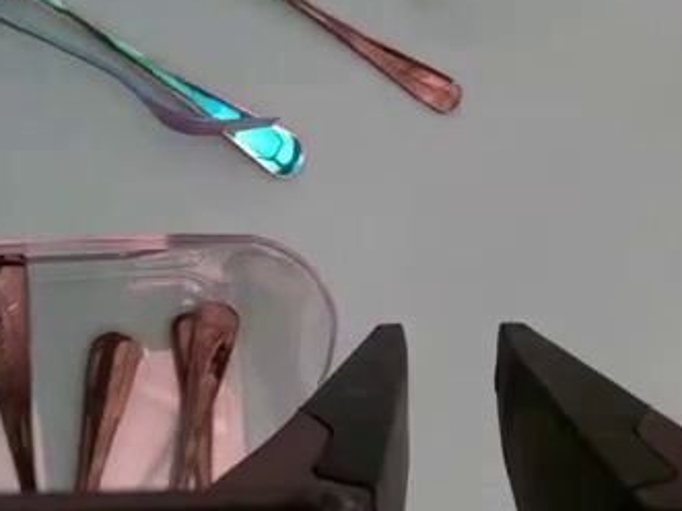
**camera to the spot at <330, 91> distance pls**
About 320 millimetres from the camera.

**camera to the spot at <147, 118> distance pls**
About 292 millimetres from the camera.

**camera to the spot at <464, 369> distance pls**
About 342 millimetres from the camera.

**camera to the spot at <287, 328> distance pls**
About 311 millimetres from the camera.

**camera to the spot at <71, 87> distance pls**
About 282 millimetres from the camera.

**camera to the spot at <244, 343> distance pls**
About 304 millimetres from the camera.

